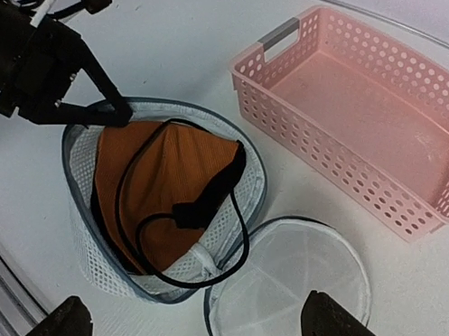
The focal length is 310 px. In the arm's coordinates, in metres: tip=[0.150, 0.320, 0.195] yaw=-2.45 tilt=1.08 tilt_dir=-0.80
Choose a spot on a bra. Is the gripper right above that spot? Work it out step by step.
Bra: pixel (162, 171)
Where the gripper would land: (229, 335)
Offset right in the picture ≈ -0.044 m
Offset up in the picture ≈ 0.127 m
Picture right, in the arm's axes = (cos(yaw), sin(yaw)) = (cos(-2.45), sin(-2.45)) = (-0.770, -0.638)
Picture up, in the arm's axes = (-sin(yaw), cos(yaw)) = (0.638, -0.770)
Move = offset right * picture right + offset up * picture up = -0.044 * (-0.770, -0.638) + 0.127 * (0.638, -0.770) = (0.115, -0.070) m
New position = tip + move = (0.150, 0.320) + (0.115, -0.070) = (0.265, 0.250) m
Distance to move = sqrt(0.115^2 + (-0.070)^2) = 0.135 m
Lined up (within 0.02 m)? 0.135 >= 0.02, so no
